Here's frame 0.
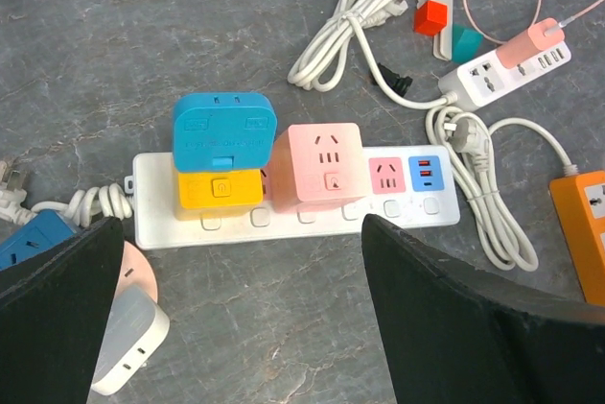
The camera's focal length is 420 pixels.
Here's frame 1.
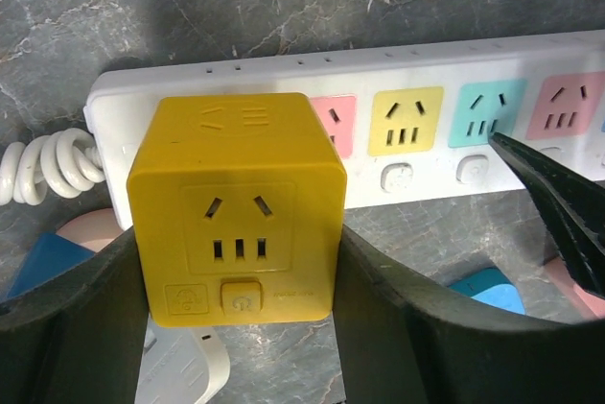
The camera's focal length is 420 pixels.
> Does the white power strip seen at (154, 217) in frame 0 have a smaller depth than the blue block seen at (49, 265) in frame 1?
no
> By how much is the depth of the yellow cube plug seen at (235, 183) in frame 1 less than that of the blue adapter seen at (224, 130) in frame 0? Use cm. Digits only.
14.9
